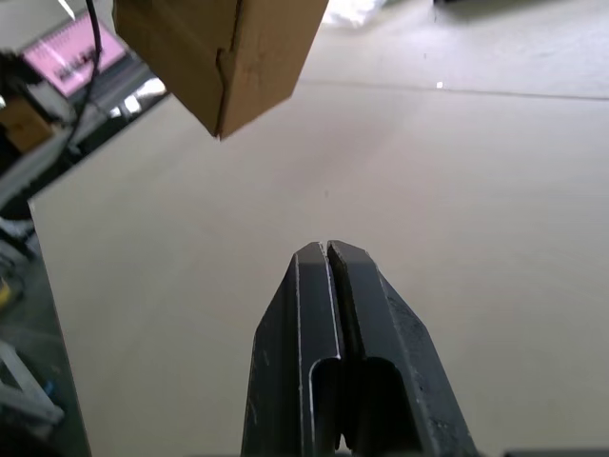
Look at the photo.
What's the distance from my viewpoint to the point at (407, 340), in millimeters? Use a full sentence.
Measured from the camera, the point at (407, 340) is 63 mm away.

Estimate how far from the lens the point at (556, 52) is. [millimeters] Use a full sentence.
The point at (556, 52) sits 306 mm from the camera.

Let me know the depth of the point at (563, 66). [millimeters] Use a full sentence.
From where the picture was taken, the point at (563, 66) is about 289 mm away.

Distance from camera to the point at (487, 76) minus distance to the point at (513, 110): what is it, in millimeters? Use a full sentence.
The point at (487, 76) is farther from the camera than the point at (513, 110) by 52 mm.

